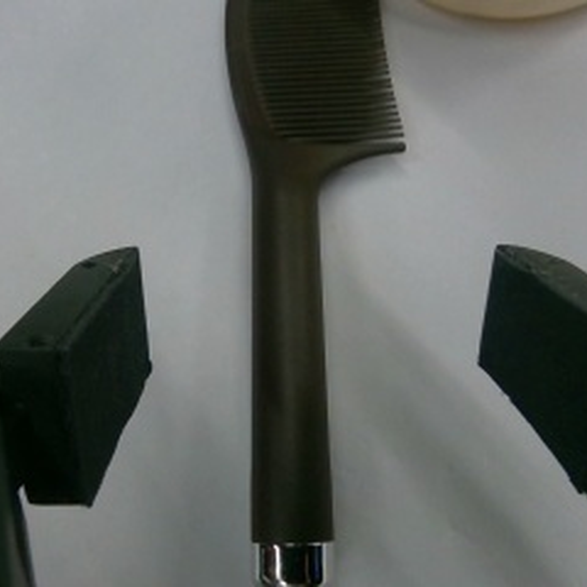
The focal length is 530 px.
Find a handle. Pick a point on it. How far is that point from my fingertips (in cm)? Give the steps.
Where the fingertips would meet: at (319, 324), depth ≈ 11.2 cm
Handle: at (292, 487), depth ≈ 11.6 cm
Ahead = object depth − fingertip depth = 11.6 − 11.2 = 0.4 cm
Right of the fingertips ≈ -0.6 cm
Down from the fingertips ≈ 3.6 cm
Distance = √(ahead² + right² + down²) = √(0.4² + (-0.6)² + 3.6²) = 3.7 cm
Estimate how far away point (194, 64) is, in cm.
18.0
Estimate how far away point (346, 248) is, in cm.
15.3
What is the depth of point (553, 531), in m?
0.124
